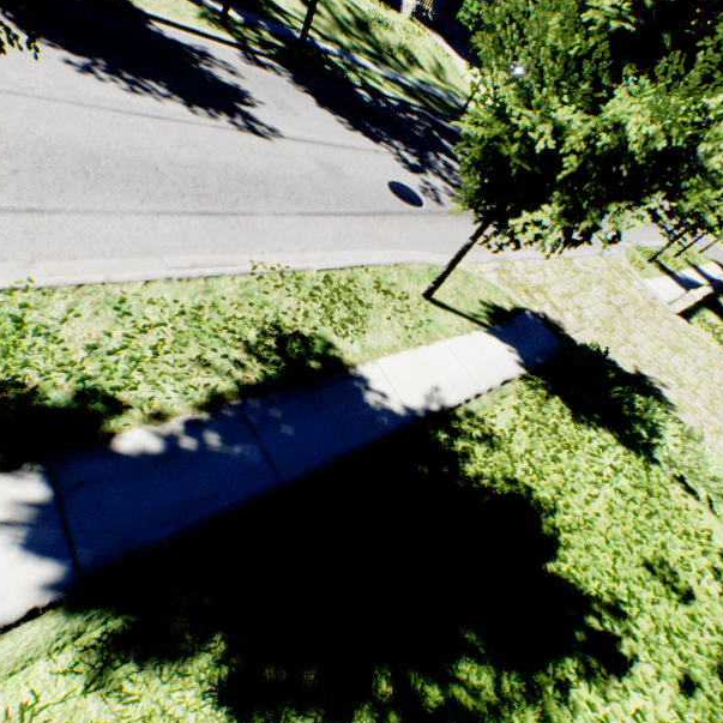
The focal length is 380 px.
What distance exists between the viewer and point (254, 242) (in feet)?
20.8

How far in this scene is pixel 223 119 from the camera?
8287 millimetres

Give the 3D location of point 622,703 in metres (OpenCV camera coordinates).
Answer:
(2.69, 3.52, 3.98)

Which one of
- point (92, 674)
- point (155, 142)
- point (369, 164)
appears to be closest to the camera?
point (92, 674)

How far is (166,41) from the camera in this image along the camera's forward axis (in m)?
9.29

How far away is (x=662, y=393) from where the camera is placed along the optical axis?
980 cm

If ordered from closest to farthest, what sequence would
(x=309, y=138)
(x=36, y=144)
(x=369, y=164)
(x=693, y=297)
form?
(x=36, y=144) < (x=309, y=138) < (x=369, y=164) < (x=693, y=297)

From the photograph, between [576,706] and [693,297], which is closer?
[576,706]

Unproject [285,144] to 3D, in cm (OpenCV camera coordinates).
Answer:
(-177, -504, 893)

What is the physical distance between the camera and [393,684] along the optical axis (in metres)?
3.30

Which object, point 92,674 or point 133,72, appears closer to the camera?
point 92,674

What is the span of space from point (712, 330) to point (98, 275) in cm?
2176

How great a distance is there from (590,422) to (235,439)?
266 inches

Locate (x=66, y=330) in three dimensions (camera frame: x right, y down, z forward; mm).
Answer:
(-3070, -322, 3918)

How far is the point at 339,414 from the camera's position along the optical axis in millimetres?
4921

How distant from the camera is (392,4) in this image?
28369 mm

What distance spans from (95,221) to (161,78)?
5147mm

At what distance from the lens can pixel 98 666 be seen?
266cm

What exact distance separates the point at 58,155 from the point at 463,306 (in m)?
7.21

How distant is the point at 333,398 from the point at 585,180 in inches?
180

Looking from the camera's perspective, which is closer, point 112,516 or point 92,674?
point 92,674

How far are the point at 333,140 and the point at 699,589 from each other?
38.4 ft

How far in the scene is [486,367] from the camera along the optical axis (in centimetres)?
710
